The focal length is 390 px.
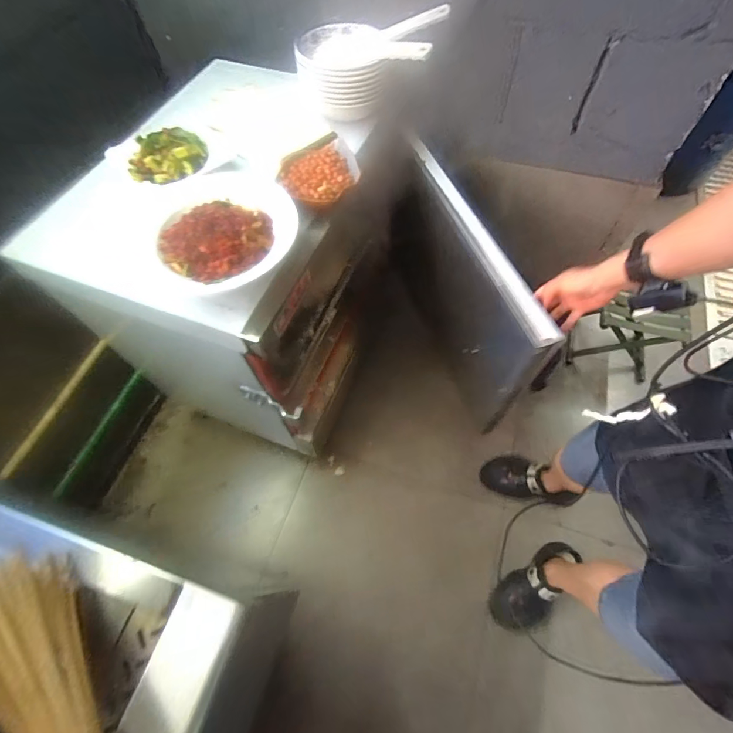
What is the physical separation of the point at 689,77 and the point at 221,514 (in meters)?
1.573

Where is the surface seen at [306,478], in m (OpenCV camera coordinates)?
(-0.187, 0.348, 1.224)

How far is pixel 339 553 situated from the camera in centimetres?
117.2

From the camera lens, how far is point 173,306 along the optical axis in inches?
23.07

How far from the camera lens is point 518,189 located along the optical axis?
40.87 inches

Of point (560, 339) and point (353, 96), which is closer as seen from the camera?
point (560, 339)

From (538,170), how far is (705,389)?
72.5 cm

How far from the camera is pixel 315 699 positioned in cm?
101.2

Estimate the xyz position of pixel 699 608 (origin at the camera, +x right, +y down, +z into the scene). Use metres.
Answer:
(0.396, 0.288, 0.468)

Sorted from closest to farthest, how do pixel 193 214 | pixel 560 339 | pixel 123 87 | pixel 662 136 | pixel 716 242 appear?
1. pixel 716 242
2. pixel 193 214
3. pixel 560 339
4. pixel 662 136
5. pixel 123 87

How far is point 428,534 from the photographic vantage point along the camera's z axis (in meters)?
1.196

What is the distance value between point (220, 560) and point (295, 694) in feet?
1.270

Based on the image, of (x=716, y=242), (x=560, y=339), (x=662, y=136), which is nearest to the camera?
(x=716, y=242)

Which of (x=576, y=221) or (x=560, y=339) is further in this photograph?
(x=576, y=221)

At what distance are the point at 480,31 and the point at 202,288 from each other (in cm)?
76.1

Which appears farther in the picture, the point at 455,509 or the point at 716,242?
the point at 455,509

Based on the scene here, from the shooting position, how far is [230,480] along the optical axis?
4.084 feet

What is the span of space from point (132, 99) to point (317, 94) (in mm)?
677

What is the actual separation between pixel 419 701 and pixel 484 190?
1357mm

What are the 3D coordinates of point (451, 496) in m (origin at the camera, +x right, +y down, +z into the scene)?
(0.266, 0.405, 1.224)

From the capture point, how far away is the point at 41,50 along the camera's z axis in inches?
34.22

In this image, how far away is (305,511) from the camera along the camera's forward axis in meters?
1.191

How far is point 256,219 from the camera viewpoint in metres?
0.594
